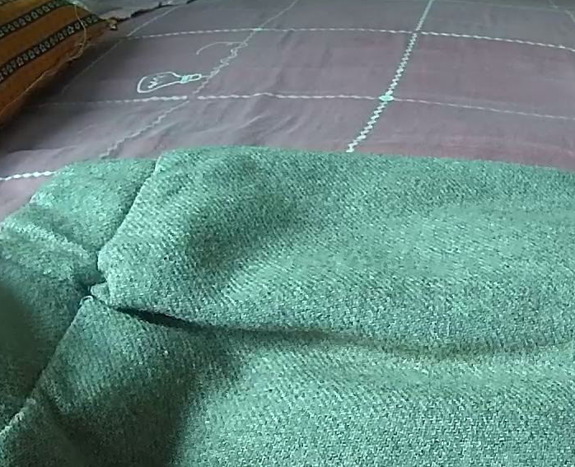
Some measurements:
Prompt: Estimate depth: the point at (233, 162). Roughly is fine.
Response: Roughly 237 mm.

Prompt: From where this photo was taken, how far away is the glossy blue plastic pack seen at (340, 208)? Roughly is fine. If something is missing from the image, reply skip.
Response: skip

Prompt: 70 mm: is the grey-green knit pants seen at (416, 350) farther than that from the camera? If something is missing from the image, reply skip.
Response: yep

